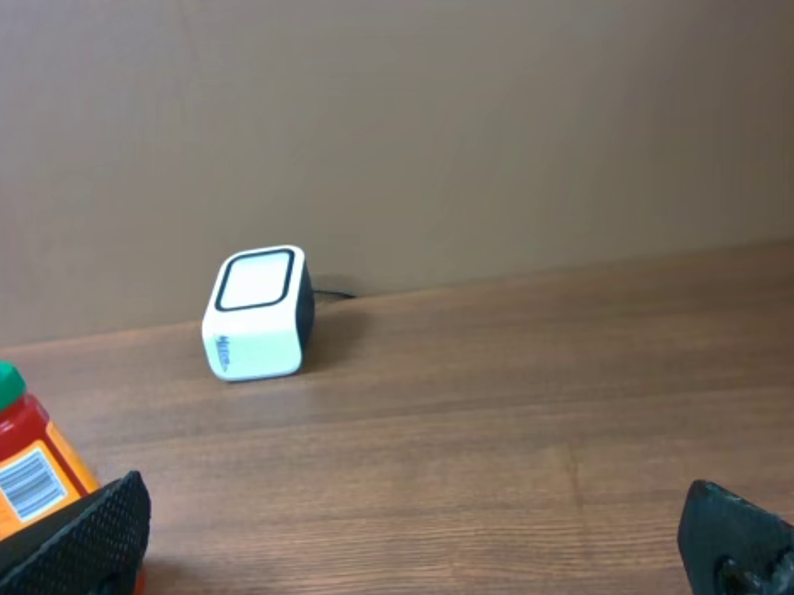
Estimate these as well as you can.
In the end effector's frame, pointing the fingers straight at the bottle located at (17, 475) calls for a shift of 18.3 cm to the left and 10.4 cm down.
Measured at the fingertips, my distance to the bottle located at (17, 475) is 24.3 cm.
